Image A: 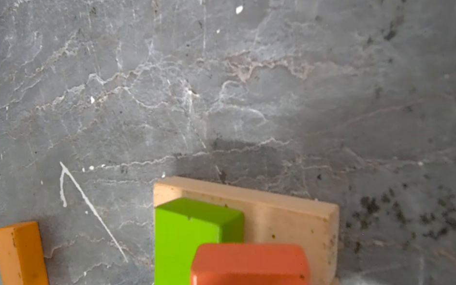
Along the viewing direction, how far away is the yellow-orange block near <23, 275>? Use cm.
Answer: Roughly 20.6 cm.
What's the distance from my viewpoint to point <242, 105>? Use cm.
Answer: Roughly 12.9 cm.
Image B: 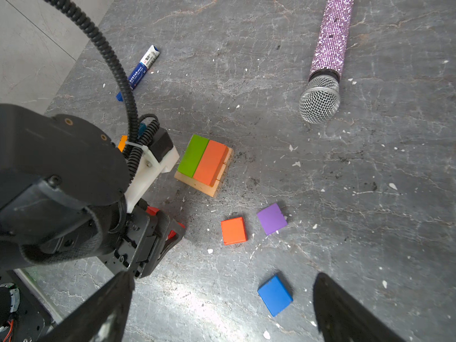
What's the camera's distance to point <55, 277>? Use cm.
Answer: Roughly 32.7 cm.
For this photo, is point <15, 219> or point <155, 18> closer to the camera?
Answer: Point <15, 219>.
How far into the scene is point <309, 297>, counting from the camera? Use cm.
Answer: Roughly 22.8 cm.
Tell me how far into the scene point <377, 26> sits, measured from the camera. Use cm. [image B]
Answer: Roughly 30.0 cm.
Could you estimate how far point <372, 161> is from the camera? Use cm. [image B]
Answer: Roughly 25.0 cm.
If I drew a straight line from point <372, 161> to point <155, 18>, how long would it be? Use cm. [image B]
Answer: Roughly 52.7 cm.
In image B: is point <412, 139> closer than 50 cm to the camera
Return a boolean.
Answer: True
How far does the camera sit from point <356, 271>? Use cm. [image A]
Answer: Roughly 11.0 cm.
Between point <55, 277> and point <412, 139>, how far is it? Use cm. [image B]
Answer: Roughly 58.2 cm.
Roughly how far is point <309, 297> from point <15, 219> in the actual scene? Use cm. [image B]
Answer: Roughly 27.2 cm.
